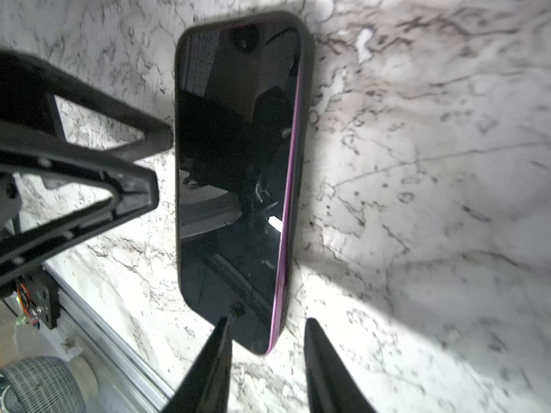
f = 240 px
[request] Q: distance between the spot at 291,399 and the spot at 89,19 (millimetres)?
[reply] 264 millimetres
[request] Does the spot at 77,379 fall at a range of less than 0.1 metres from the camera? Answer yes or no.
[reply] no
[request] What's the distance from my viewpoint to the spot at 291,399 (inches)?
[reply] 5.9 inches
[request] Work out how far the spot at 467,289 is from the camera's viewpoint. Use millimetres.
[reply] 94 millimetres
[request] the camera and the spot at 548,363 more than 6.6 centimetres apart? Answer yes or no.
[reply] yes
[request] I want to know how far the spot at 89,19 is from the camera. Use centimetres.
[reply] 15.5 centimetres
